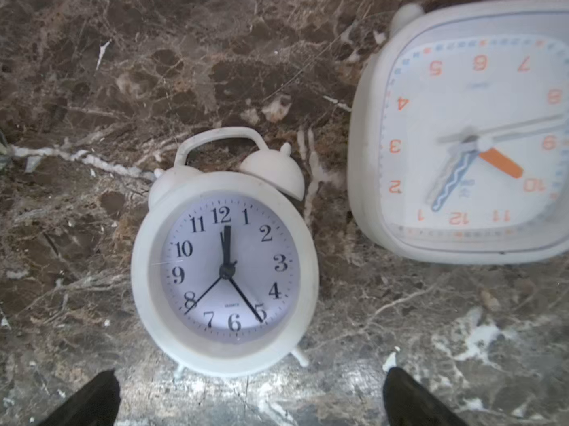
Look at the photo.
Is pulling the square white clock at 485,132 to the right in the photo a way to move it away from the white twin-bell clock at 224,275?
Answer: yes
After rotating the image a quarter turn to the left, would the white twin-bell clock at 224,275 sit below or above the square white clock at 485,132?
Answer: below
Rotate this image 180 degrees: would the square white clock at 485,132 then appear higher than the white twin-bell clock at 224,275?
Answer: no
